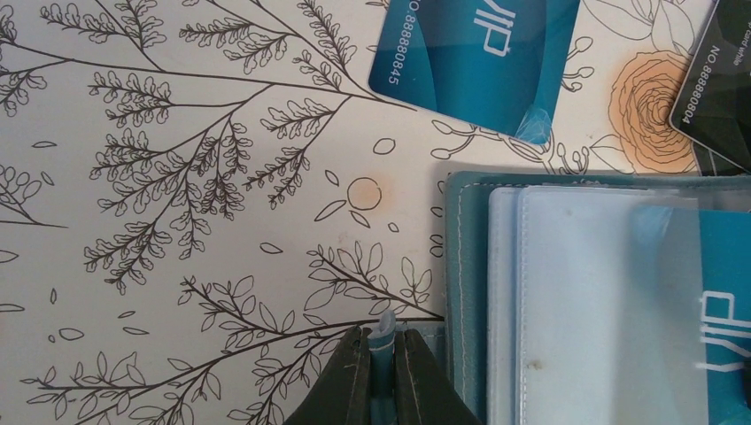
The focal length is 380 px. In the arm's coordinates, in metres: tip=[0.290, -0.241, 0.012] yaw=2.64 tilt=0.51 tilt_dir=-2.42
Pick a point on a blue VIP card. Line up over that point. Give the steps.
Blue VIP card: at (470, 62)
Going straight down, the gripper lands at: (380, 343)
Offset right in the image ~ 0.026 m
Offset up in the image ~ 0.076 m
Image right, in the arm's axes = (cos(yaw), sin(yaw)) = (cos(2.64), sin(2.64)) = (-0.877, 0.481)
Image up, in the arm's axes = (-sin(yaw), cos(yaw)) = (-0.481, -0.877)
Move = offset right * image right + offset up * image up = 0.026 * (-0.877, 0.481) + 0.076 * (-0.481, -0.877) = (-0.059, -0.054) m
Target = tip + move = (0.290, -0.241) + (-0.059, -0.054) = (0.231, -0.295) m
Distance to move = sqrt((-0.059)**2 + (-0.054)**2) = 0.080 m
Lined up already (within 0.02 m)? 0.080 >= 0.02, so no
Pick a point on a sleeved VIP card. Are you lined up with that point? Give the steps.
Sleeved VIP card: at (710, 115)
Going straight down, the gripper lands at: (380, 343)
Offset right in the image ~ 0.102 m
Offset up in the image ~ 0.063 m
Image right, in the arm's axes = (cos(yaw), sin(yaw)) = (cos(2.64), sin(2.64)) = (-0.877, 0.481)
Image up, in the arm's axes = (-sin(yaw), cos(yaw)) = (-0.481, -0.877)
Move = offset right * image right + offset up * image up = 0.102 * (-0.877, 0.481) + 0.063 * (-0.481, -0.877) = (-0.120, -0.006) m
Target = tip + move = (0.290, -0.241) + (-0.120, -0.006) = (0.170, -0.247) m
Distance to move = sqrt((-0.120)**2 + (-0.006)**2) = 0.120 m
Lined up (within 0.02 m)? 0.120 >= 0.02, so no
